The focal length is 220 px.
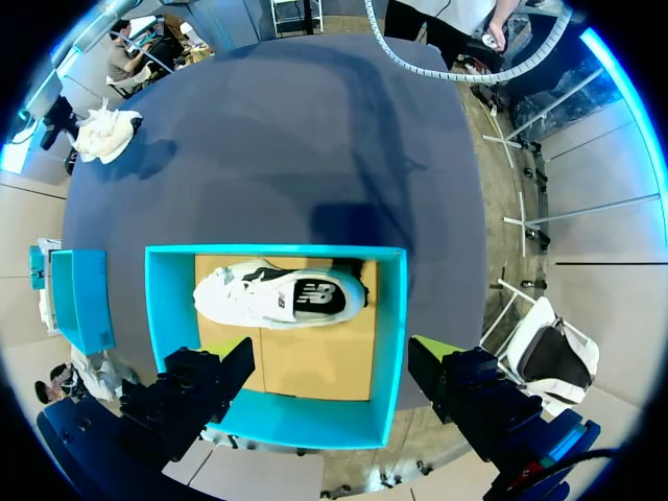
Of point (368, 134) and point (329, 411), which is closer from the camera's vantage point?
point (329, 411)

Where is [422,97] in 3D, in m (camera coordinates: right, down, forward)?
(0.212, -0.372, 0.389)

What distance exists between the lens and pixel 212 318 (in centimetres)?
32.0

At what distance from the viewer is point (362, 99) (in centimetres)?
39.2

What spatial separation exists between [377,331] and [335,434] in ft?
0.642

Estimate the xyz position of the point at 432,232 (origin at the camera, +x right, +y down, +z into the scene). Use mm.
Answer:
(188, -44, 381)

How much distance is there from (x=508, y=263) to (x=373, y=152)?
4.436 ft

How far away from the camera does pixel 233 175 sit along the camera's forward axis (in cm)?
39.4

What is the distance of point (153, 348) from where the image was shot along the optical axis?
24.8cm

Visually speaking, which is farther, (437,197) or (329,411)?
(437,197)

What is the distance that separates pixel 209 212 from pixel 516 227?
5.594 feet

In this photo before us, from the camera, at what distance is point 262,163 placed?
39.3cm

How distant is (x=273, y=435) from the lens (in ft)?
0.836

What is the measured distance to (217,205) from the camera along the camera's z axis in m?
0.393

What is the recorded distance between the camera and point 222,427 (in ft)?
0.812

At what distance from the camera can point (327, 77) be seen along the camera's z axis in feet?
1.298

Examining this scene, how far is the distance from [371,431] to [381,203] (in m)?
0.399

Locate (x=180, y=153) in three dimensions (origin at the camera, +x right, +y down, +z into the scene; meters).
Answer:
(-0.369, -0.247, 0.400)

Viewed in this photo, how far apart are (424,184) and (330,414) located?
466 millimetres

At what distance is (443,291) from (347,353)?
0.214m

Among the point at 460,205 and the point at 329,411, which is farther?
the point at 460,205
